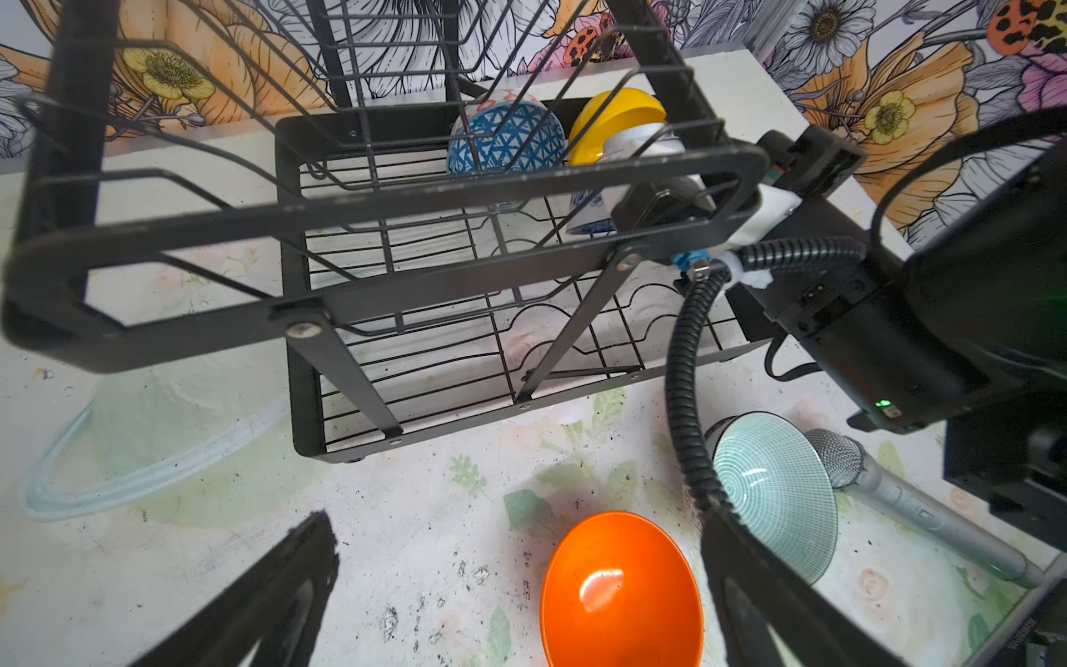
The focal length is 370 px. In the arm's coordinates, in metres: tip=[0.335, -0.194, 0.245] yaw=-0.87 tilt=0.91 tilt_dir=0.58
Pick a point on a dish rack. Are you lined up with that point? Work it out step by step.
Dish rack: at (404, 210)
Going straight down, the gripper lands at: (473, 519)
Error right in the image ≈ -0.030 m
Error up in the image ≈ 0.056 m
Image right, in the arm's axes = (cos(yaw), sin(yaw)) = (cos(-0.87), sin(-0.87)) = (0.645, -0.764)
Image up, in the arm's axes = (-sin(yaw), cos(yaw)) = (0.764, 0.645)
Move = error right × image right + error up × image up = -0.030 × (0.645, -0.764) + 0.056 × (0.764, 0.645) = (0.023, 0.059) m
Target = tip + move = (0.335, -0.194) + (0.023, 0.059) = (0.358, -0.135) m
Length of the move = √(0.023² + 0.059²) = 0.063 m
Lined up (within 0.02 m)? 0.063 ≥ 0.02, so no
